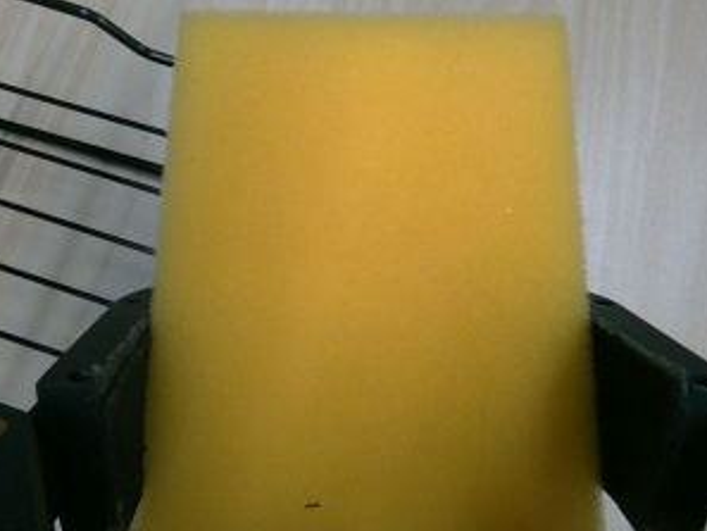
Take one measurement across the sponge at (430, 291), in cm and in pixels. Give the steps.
True size: about 6.8 cm
Edge pixels: (155, 291), (584, 291)
Size in pixels = 584 - 155 = 429 px
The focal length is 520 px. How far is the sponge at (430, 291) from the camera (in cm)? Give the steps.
Distance = focal length * true size / size in pixels = 520 * 6.8 / 429 = 8.2 cm
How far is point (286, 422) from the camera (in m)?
0.076
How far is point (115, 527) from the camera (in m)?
0.071
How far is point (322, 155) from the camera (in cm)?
8.2
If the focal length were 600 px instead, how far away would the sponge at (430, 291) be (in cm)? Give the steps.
Distance = focal length * true size / size in pixels = 600 * 6.8 / 429 = 9.5 cm
